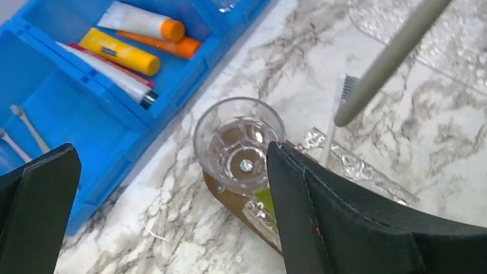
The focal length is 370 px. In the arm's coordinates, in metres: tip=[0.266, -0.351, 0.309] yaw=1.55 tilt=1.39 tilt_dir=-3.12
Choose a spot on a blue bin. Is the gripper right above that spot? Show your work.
Blue bin: at (12, 70)
Spot straight below the gripper: (247, 252)
Offset right in the image ≈ -0.299 m
Offset up in the image ≈ 0.240 m
Image right, in the arm's axes = (cos(yaw), sin(yaw)) = (cos(1.55), sin(1.55)) = (0.021, 1.000)
Image up, in the arm's axes = (-sin(yaw), cos(yaw)) = (-1.000, 0.021)
Move = offset right × image right + offset up × image up = -0.299 × (0.021, 1.000) + 0.240 × (-1.000, 0.021) = (-0.246, -0.294) m
Target = tip + move = (0.266, -0.351) + (-0.246, -0.294) = (0.020, -0.645) m
Distance to move = √((-0.246)² + (-0.294)²) = 0.383 m
Lined up (within 0.02 m)? 0.383 ≥ 0.02, so no
